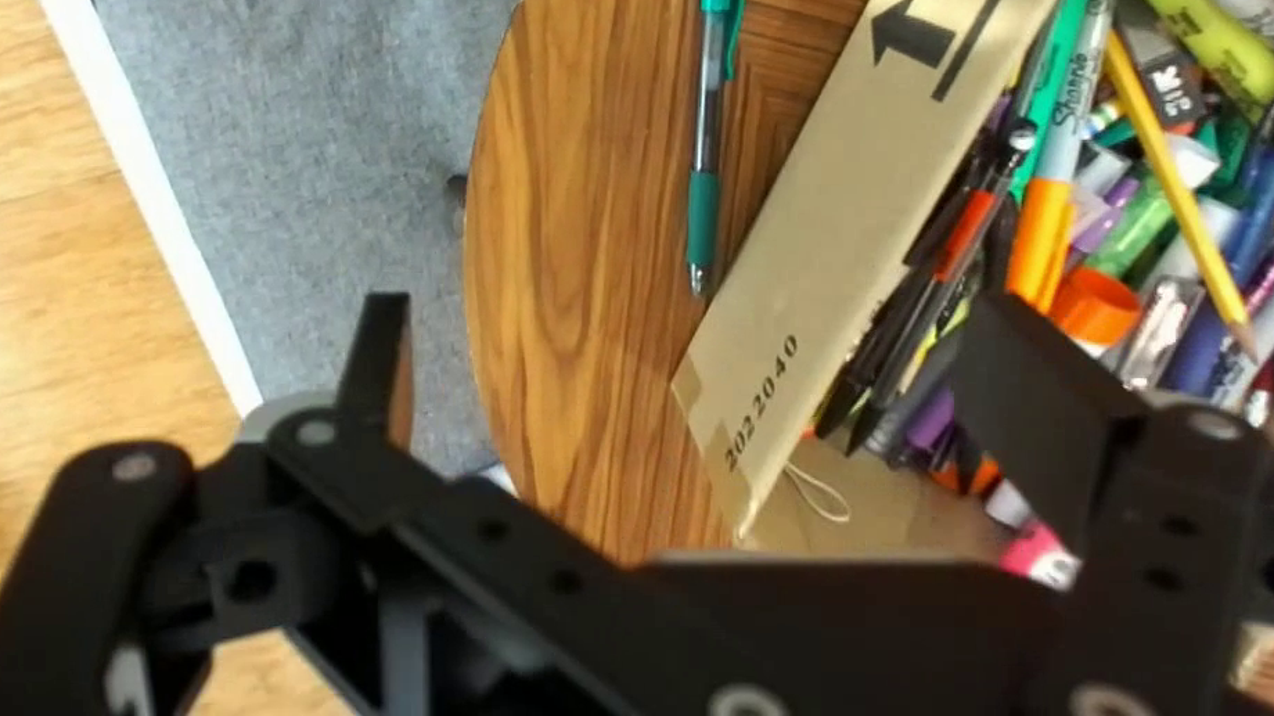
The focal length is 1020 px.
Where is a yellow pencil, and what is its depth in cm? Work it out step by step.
Pixel: (1230, 305)
Opposite edges: (1106, 40), (1251, 352)
Span in pixels = √((1251 − 1106)² + (352 − 40)²) = 344 px
Real span ≈ 11.6 cm
Depth = focal length × real span ÷ span in pixels = 1020 × 11.6 ÷ 344 = 34.4 cm
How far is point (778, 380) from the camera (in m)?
0.32
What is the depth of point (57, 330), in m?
1.49
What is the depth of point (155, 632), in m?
0.10
